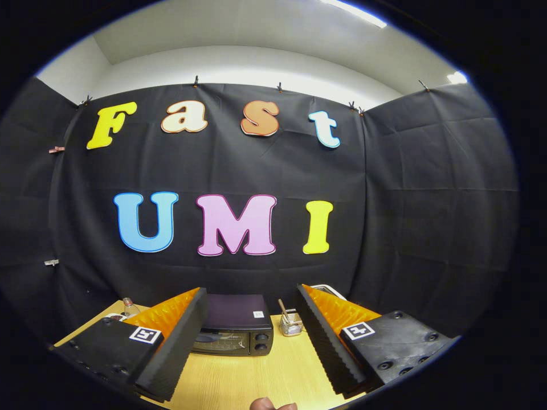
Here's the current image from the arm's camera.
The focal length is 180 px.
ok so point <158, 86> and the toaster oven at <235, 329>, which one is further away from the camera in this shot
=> point <158, 86>
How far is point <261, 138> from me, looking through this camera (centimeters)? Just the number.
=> 85.6
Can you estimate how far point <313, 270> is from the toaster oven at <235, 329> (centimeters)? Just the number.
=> 60.5
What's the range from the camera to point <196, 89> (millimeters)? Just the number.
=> 760
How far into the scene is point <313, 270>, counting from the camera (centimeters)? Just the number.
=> 91.3
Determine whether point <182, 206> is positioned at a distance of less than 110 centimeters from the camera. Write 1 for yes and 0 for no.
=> 1
